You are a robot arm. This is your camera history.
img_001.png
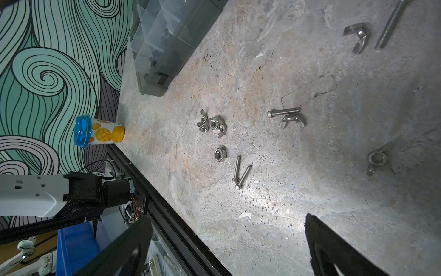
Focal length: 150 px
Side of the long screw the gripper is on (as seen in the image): left
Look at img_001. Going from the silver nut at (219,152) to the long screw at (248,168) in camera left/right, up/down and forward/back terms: 40 millimetres right, 16 millimetres down and 36 millimetres back.
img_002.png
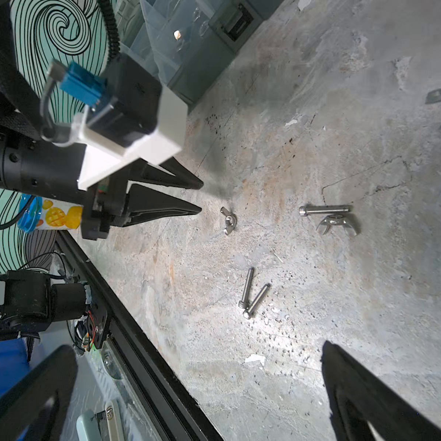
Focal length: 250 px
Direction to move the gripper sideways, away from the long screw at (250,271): left.
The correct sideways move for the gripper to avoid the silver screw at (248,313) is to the left.
